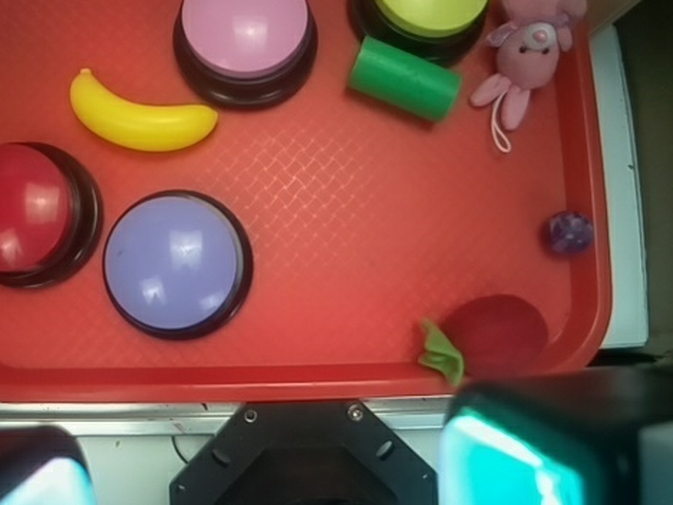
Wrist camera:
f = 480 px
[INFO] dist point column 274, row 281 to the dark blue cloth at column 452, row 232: no dark blue cloth visible
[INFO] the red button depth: 0.23 m
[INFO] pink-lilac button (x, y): column 246, row 20
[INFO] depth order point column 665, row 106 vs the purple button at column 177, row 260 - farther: point column 665, row 106
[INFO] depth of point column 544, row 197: 0.32 m
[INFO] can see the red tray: yes
